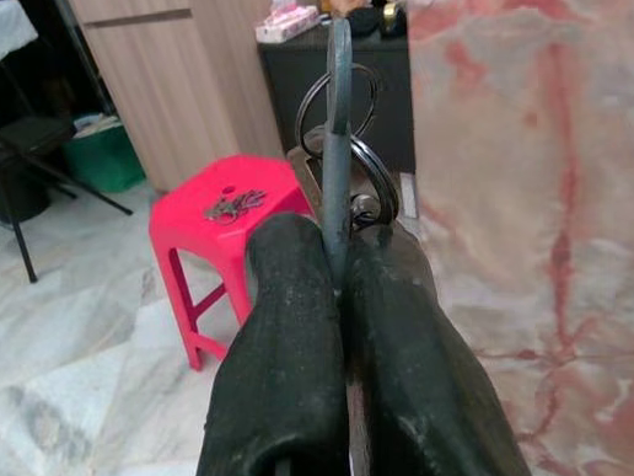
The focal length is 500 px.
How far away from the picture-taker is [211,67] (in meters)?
1.252

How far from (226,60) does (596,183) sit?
1069 mm

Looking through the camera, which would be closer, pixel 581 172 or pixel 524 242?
pixel 581 172

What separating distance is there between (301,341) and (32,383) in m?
1.436

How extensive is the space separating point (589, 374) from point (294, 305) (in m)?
0.549

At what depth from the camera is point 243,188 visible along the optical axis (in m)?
0.955

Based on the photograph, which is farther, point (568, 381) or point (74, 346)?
point (74, 346)

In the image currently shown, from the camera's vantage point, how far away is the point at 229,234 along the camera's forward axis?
2.776 feet

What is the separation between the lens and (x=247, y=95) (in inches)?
53.57

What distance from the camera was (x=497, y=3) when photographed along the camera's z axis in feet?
1.240

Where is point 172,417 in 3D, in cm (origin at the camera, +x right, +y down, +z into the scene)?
(-31.6, 39.1, 108.4)

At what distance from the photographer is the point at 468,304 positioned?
559 millimetres

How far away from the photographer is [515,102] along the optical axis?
1.350 ft

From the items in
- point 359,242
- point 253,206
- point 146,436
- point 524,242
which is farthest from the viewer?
point 146,436

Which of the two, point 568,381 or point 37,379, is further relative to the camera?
point 37,379

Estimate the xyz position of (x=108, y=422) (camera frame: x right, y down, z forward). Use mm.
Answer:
(-466, 412, 1104)

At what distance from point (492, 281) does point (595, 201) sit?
138 mm

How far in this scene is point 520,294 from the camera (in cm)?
51.5

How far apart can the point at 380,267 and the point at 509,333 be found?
1.707ft

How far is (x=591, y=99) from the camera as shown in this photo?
0.379 metres

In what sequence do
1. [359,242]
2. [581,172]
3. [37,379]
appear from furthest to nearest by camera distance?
1. [37,379]
2. [581,172]
3. [359,242]

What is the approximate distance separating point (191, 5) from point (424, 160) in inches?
36.38

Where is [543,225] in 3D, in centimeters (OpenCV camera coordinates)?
(20.5, -1.1, 45.8)
